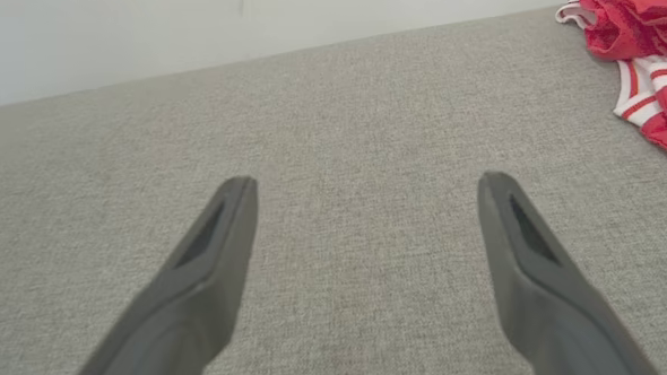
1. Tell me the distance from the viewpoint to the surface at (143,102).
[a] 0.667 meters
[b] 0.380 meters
b
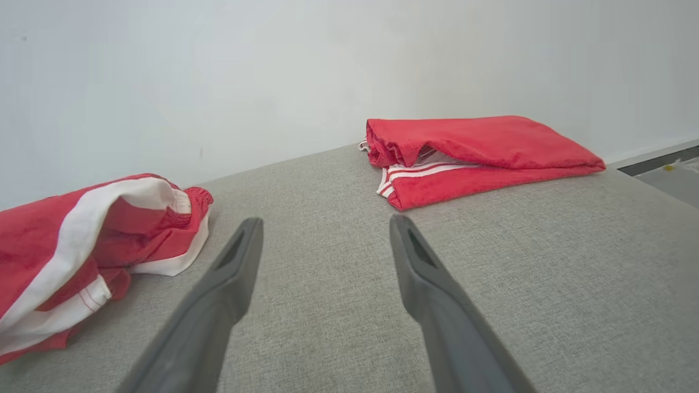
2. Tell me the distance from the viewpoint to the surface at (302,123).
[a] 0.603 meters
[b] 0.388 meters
a
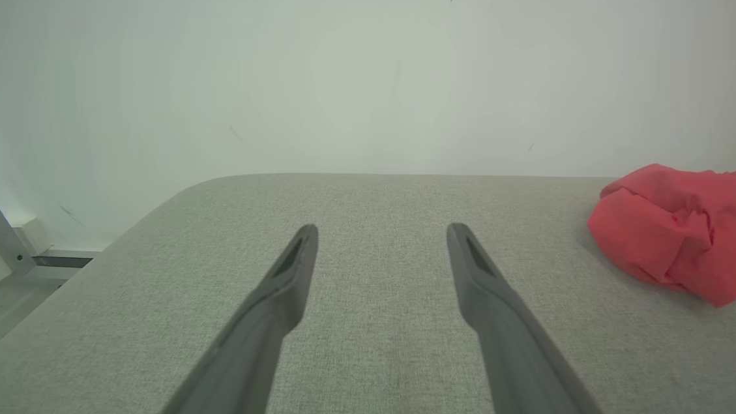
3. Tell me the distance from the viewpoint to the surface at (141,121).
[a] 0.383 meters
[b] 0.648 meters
b
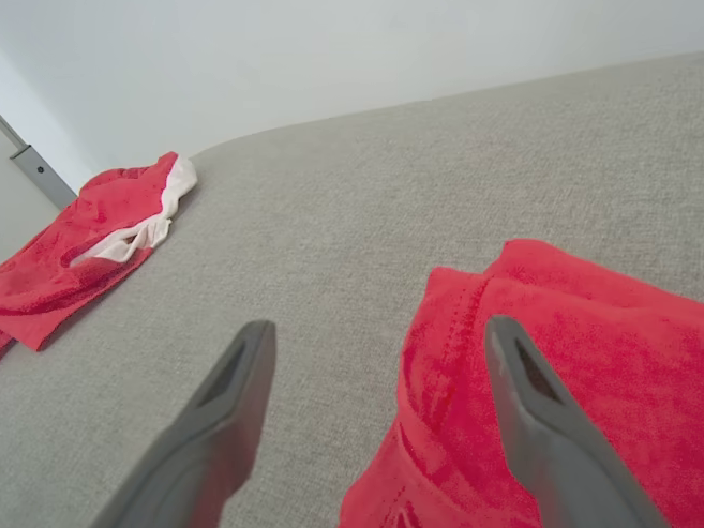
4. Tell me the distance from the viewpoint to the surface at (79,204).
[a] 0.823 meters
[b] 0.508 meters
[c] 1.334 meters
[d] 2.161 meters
b
